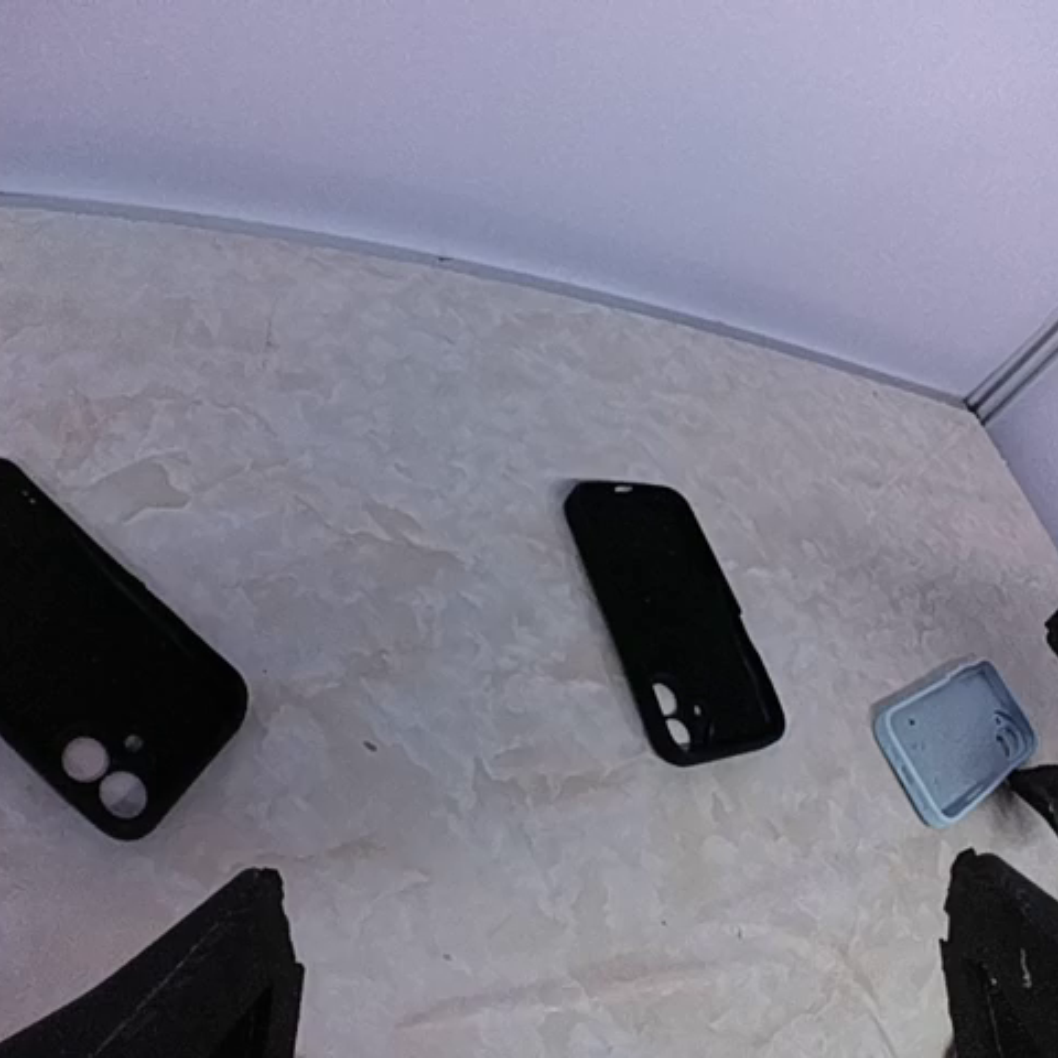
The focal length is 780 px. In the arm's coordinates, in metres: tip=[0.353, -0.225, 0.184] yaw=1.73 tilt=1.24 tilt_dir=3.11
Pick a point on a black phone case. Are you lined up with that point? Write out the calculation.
Black phone case: at (49, 638)
Spot straight below the gripper: (355, 1013)
Offset right in the image ≈ -0.132 m
Offset up in the image ≈ 0.097 m
Image right, in the arm's axes = (cos(yaw), sin(yaw)) = (cos(1.73), sin(1.73)) = (-0.159, 0.987)
Image up, in the arm's axes = (-sin(yaw), cos(yaw)) = (-0.987, -0.159)
Move = offset right × image right + offset up × image up = -0.132 × (-0.159, 0.987) + 0.097 × (-0.987, -0.159) = (-0.075, -0.146) m
New position = tip + move = (0.353, -0.225) + (-0.075, -0.146) = (0.278, -0.371) m
Length of the move = √((-0.075)² + (-0.146)²) = 0.164 m
Lined up (within 0.02 m)? 0.164 ≥ 0.02, so no
